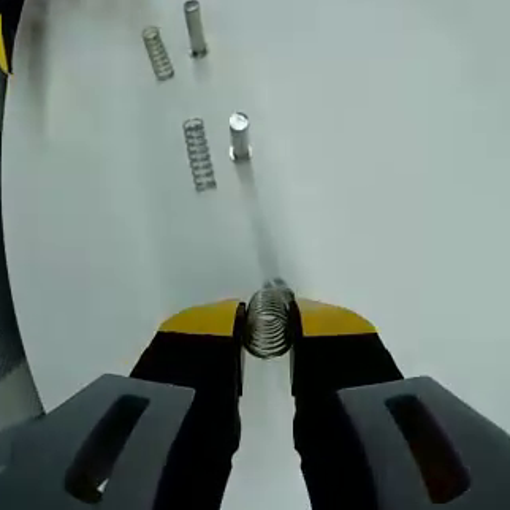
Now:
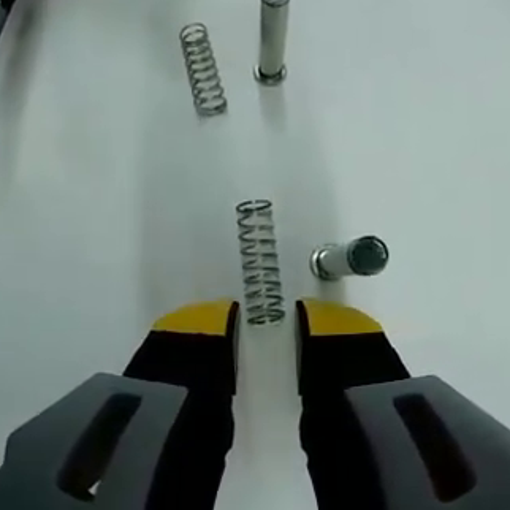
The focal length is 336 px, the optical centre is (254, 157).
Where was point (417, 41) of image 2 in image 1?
[302, 18]
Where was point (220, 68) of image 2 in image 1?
[172, 51]
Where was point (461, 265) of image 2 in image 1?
[334, 152]
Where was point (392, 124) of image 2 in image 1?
[280, 71]
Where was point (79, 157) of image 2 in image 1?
[91, 113]
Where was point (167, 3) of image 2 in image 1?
[135, 14]
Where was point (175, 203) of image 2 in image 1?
[151, 130]
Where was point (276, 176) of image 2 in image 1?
[208, 108]
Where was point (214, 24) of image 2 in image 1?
[167, 24]
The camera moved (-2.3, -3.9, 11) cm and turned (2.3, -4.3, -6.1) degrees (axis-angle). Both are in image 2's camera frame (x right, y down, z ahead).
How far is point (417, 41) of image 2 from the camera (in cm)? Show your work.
Match in image 1: (302, 18)
Lens distortion: too large to triangulate
Depth by eye ≈ 18.5 cm
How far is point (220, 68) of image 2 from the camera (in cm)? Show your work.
Match in image 1: (172, 51)
Lens distortion: too large to triangulate
Depth by eye ≈ 17.6 cm
